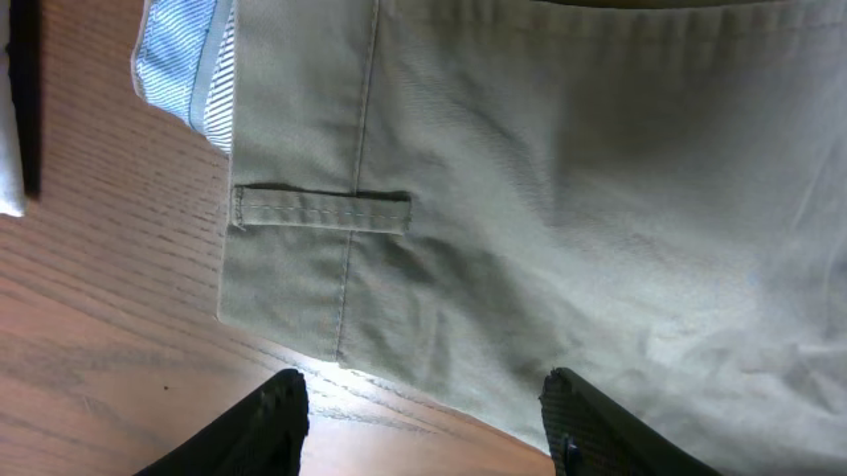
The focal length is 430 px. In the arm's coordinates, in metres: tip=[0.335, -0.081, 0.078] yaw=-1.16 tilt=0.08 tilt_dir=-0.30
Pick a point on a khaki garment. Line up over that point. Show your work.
Khaki garment: at (539, 176)
Where the gripper would land: (413, 240)
Error right in the image ≈ 0.048 m
Error up in the image ≈ 0.028 m
Image right, in the arm's axes = (cos(yaw), sin(yaw)) = (cos(-1.16), sin(-1.16)) = (0.399, -0.917)
Image up, in the arm's axes = (-sin(yaw), cos(yaw)) = (0.917, 0.399)
Move = error right * image right + error up * image up = 0.048 * (0.399, -0.917) + 0.028 * (0.917, 0.399) = (0.045, -0.033) m
Goal = tip + move = (0.335, -0.081) + (0.045, -0.033) = (0.380, -0.114) m
Length of the move = sqrt(0.045^2 + (-0.033)^2) = 0.056 m
Lined up to begin with (within 0.02 m)? 0.056 >= 0.02, so no
